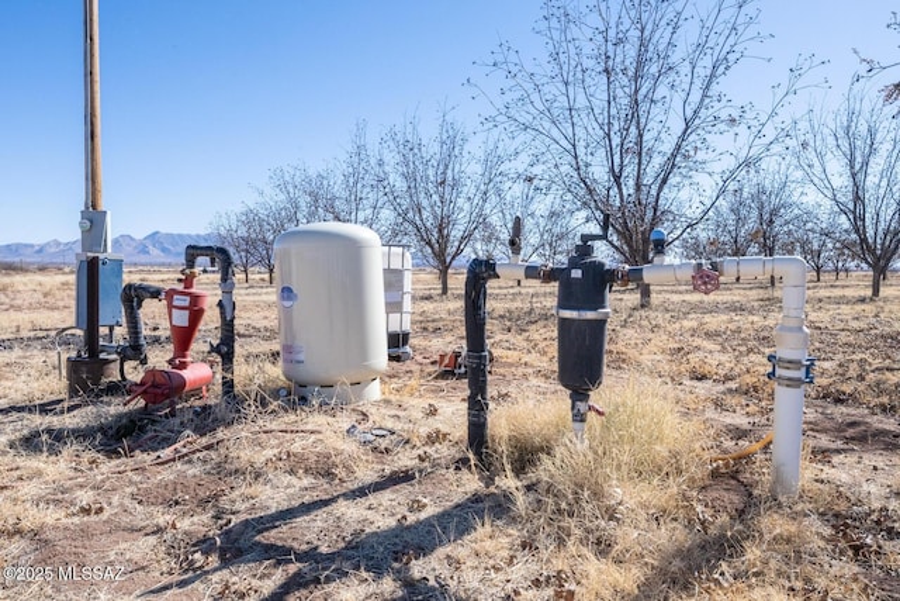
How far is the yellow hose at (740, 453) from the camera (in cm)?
348.2
